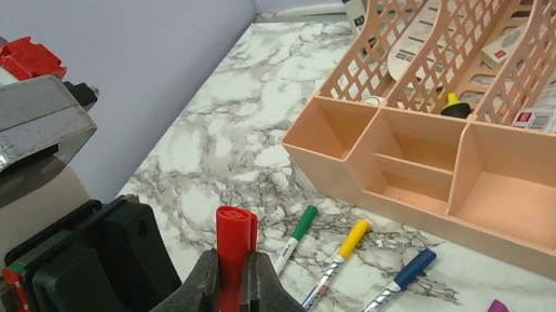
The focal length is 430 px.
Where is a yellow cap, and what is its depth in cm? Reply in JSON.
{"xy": [362, 227], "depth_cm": 41.4}
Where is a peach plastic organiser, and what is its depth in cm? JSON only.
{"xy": [503, 191], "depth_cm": 34.2}
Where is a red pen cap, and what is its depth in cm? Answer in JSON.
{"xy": [236, 224], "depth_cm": 13.6}
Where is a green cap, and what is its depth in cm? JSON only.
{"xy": [311, 209], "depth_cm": 46.0}
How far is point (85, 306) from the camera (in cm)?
15.1
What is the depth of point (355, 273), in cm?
40.3
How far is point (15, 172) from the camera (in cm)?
12.5
